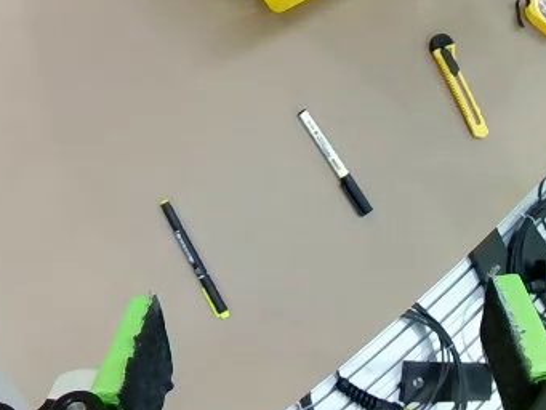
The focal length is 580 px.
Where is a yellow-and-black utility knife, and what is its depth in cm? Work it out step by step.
Pixel: (441, 47)
Edge pixels: (437, 36), (486, 135)
Span in the image = √((486 − 437)² + (135 − 36)²) = 110 px
Actual span ≈ 14.3 cm
Distance = focal length × actual span ÷ span in the image = 580 × 14.3 ÷ 110 = 75.4 cm
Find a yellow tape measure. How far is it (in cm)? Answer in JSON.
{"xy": [537, 10], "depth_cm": 78.7}
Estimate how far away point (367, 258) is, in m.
0.626
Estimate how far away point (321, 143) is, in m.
0.648
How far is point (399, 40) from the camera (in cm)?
72.3
